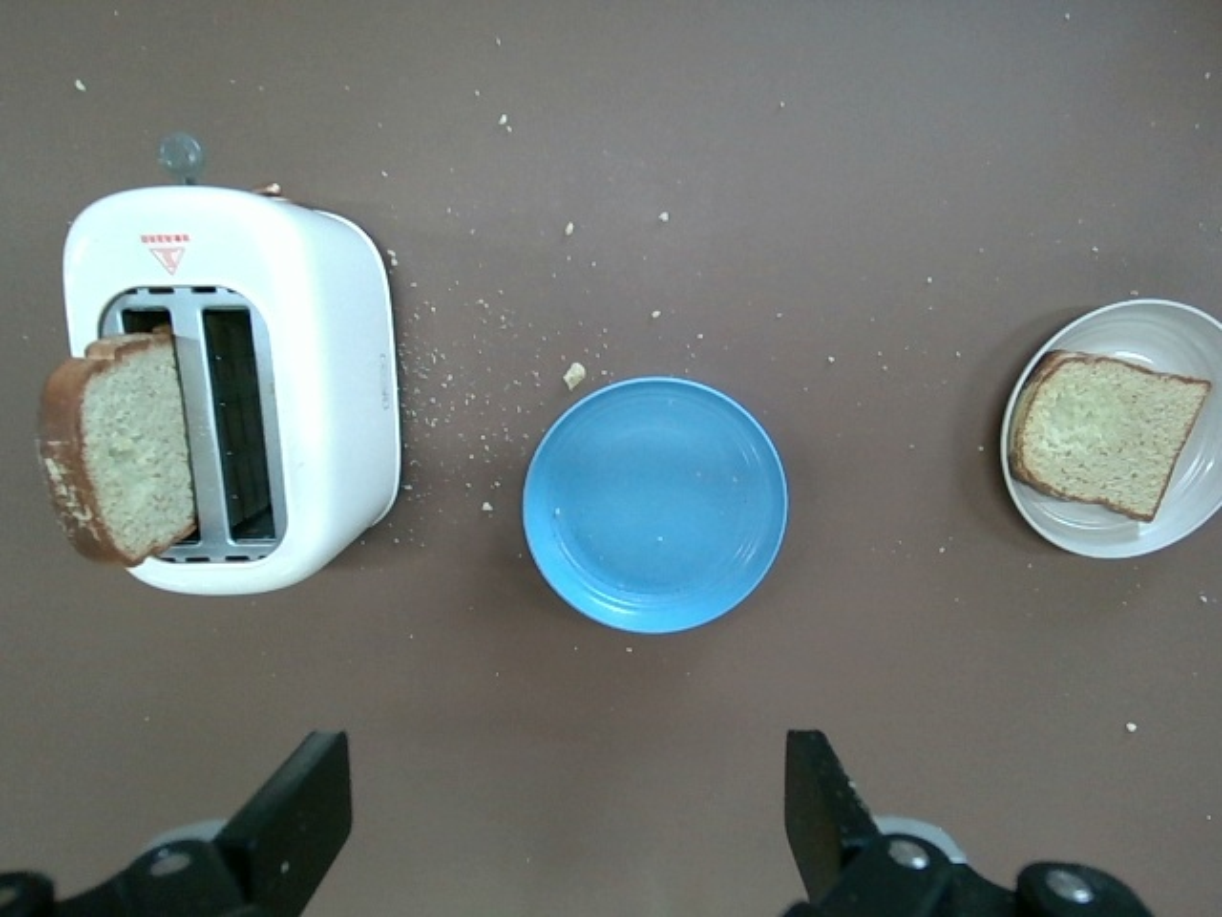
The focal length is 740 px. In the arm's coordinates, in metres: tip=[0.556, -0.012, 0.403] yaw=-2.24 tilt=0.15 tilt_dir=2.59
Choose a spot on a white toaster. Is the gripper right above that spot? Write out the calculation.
White toaster: pixel (230, 383)
Where the gripper would land: (594, 427)
Gap right in the image ≈ -0.200 m
Gap up in the image ≈ 0.052 m
Image right, in the arm's axes = (cos(yaw), sin(yaw)) = (cos(-2.24), sin(-2.24)) = (-0.620, -0.784)
Image up, in the arm's axes = (-sin(yaw), cos(yaw)) = (0.784, -0.620)
Move = gap right × image right + gap up × image up = -0.200 × (-0.620, -0.784) + 0.052 × (0.784, -0.620) = (0.165, 0.125) m
Goal = tip + move = (0.556, -0.012) + (0.165, 0.125) = (0.721, 0.113) m
Length of the move = √(0.165² + 0.125²) = 0.207 m
Lined up (within 0.02 m)? 0.207 ≥ 0.02, so no
